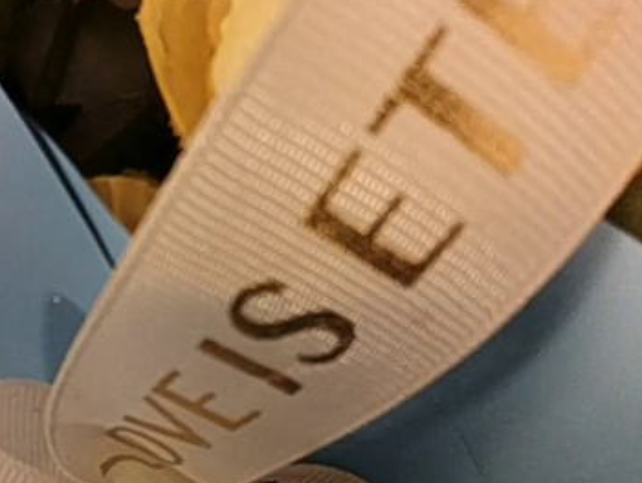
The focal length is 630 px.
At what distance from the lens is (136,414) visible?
6.8 centimetres

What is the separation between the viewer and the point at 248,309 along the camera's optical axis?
0.057m

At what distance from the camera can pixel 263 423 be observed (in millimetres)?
68

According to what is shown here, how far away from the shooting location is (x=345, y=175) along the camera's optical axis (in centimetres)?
4.9

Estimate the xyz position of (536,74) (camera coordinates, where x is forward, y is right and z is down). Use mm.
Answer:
(45, 17, -13)

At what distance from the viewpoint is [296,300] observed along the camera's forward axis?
0.056m

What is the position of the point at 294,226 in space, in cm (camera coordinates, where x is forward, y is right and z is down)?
(5.1, -0.2, -0.1)

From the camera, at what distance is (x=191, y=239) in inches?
2.06

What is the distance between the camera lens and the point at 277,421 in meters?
0.068

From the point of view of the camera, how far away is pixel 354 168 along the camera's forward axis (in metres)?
0.049

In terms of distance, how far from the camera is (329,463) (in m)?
0.088

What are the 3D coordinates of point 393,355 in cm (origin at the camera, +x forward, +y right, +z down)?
(5.9, 0.7, 1.1)
